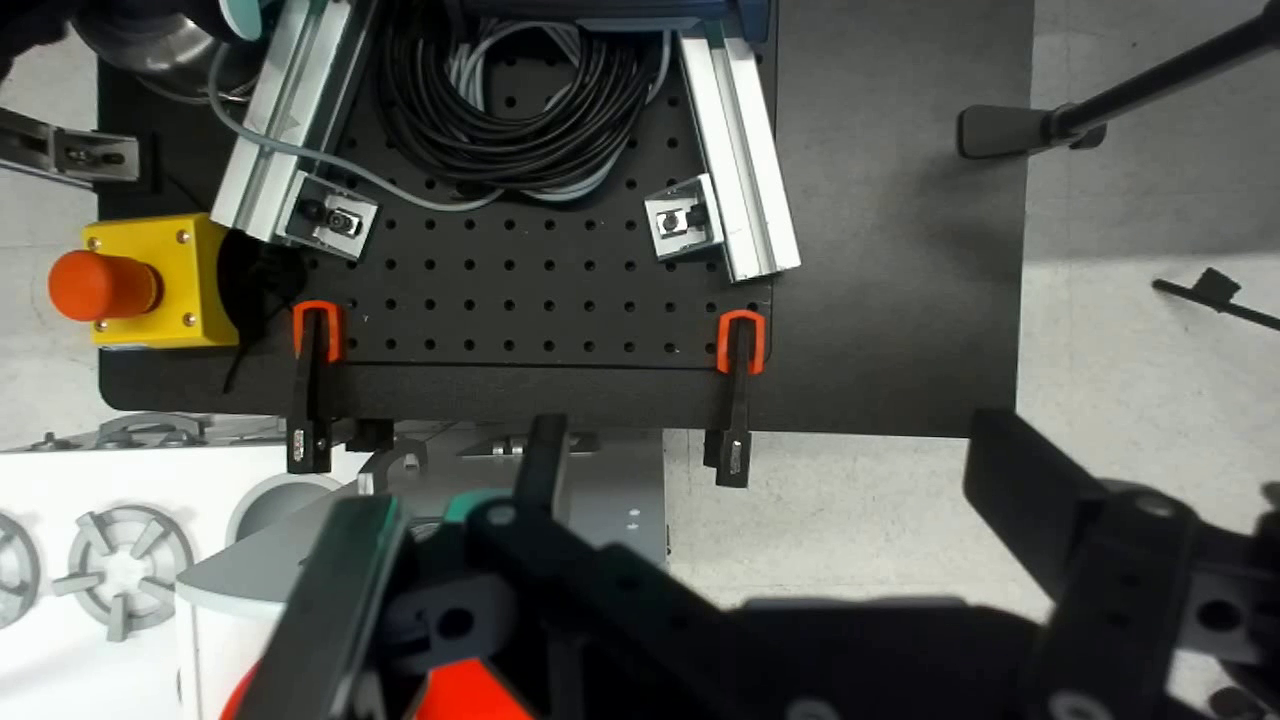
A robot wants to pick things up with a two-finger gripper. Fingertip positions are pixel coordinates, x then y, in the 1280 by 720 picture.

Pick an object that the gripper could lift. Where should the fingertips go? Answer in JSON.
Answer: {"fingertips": [[708, 393], [761, 394]]}

